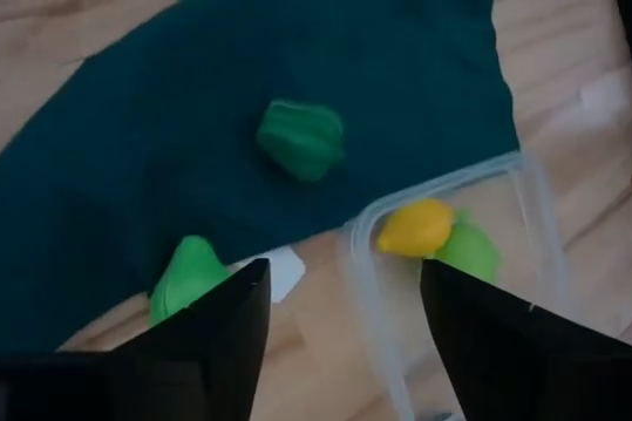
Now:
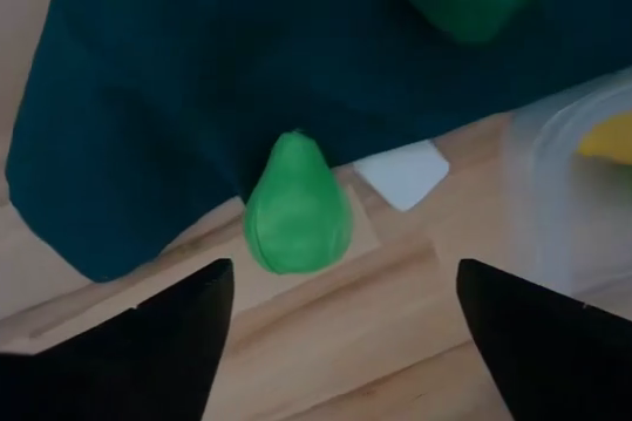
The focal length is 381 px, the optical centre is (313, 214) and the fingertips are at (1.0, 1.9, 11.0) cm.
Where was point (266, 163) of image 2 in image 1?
[170, 260]
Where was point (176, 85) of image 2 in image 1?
[116, 192]
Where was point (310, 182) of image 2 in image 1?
[209, 269]
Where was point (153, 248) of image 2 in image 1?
[56, 339]
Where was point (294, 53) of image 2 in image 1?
[199, 181]
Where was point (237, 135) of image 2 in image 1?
[152, 236]
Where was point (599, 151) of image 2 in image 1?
[391, 246]
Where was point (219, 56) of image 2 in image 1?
[150, 177]
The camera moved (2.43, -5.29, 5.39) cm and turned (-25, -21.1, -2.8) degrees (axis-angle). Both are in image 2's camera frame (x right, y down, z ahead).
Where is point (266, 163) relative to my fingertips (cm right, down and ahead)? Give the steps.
Same point in image 1: (170, 260)
Lens distortion: small
With the camera's turn undone = (170, 260) rotated by (25, 21.1, 2.8) degrees = (318, 86)
Shift in y = 86 − 163 = -77 px
Pixels from centre = 86 − 214 = -128 px
Depth = (focal length × move down − pixels from centre × move ahead) ÷ shift = (381 × (-5.29) − (-128) × 5.39) ÷ (-77) = (-2015.49 − (-689.92)) ÷ (-77) = -1325.57 ÷ (-77) = 17.2 cm
Right of the camera = (x − centre x) × depth ÷ focal length = (266 − 313) × 17.2 ÷ 381 = -2.1 cm
Down from the camera = (y − centre y) × depth ÷ focal length = (163 − 214) × 17.2 ÷ 381 = -2.3 cm
From the fingertips = (right, down, depth) − fingertips = (-2.1, -2.3, 17.2) − (1.0, 1.9, 11.0) = (-3.1, -4.2, 6.2) cm
Between the fingers? no
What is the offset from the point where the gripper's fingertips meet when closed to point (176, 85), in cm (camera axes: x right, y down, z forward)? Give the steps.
Same point in image 1: (116, 192)
Lens distortion: small
With the camera's turn undone = (116, 192) rotated by (25, 21.1, 2.8) degrees = (265, 14)
Shift in x = 265 − 176 = 89 px
Pixels from centre = 265 − 313 = -48 px
Depth = (focal length × move right − pixels from centre × move ahead) ÷ shift = (381 × 2.43 − (-48) × 5.39) ÷ 89 = (925.83 − (-258.72)) ÷ 89 = 1184.55 ÷ 89 = 13.3 cm
Right of the camera = (x − centre x) × depth ÷ focal length = (176 − 313) × 13.3 ÷ 381 = -4.8 cm
Down from the camera = (y − centre y) × depth ÷ focal length = (85 − 214) × 13.3 ÷ 381 = -4.5 cm
From the fingertips = (right, down, depth) − fingertips = (-4.8, -4.5, 13.3) − (1.0, 1.9, 11.0) = (-5.8, -6.4, 2.3) cm
Between the fingers? no
